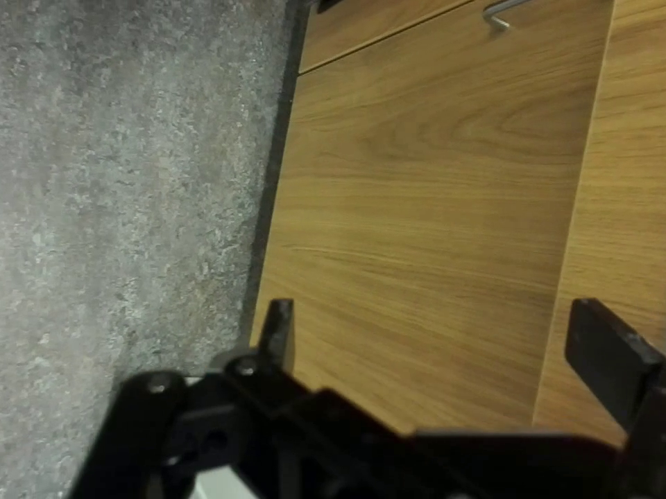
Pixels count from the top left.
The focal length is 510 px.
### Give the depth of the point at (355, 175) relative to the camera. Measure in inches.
23.9 in

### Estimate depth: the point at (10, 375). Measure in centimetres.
78.9 cm

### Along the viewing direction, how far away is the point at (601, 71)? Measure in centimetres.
32.4 cm

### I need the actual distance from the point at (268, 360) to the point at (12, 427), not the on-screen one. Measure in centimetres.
87.7 cm

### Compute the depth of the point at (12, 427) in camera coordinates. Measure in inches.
31.5 in

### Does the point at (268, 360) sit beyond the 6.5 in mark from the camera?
no

